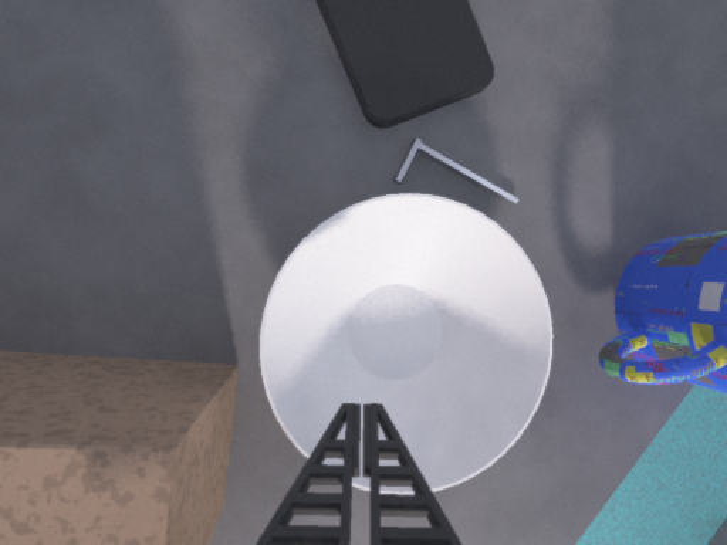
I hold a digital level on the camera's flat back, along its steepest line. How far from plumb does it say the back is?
82 degrees
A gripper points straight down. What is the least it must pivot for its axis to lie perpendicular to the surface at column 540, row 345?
57 degrees
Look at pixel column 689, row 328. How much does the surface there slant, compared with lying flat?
89 degrees
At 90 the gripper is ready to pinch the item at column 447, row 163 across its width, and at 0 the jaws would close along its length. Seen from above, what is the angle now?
26 degrees
